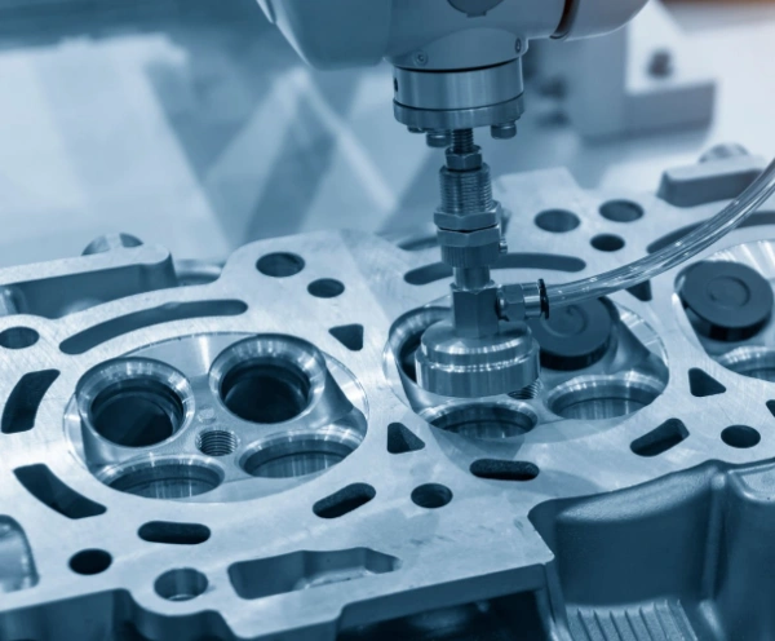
Question: How long is the oval cutout seen at [504, 469] from one end to the other (millimeters)?
Answer: around 21 mm

Question: length the metal bore hole seen at [301, 454] please
(in millimeters)
Answer: around 39 mm

Question: From this photo, how wide is the threaded shaft seen at [466, 190] (millimeters)?
Answer: around 15 mm

Question: Depth estimate for the threaded shaft seen at [466, 190], please. (in millimeters)
Answer: around 648 mm

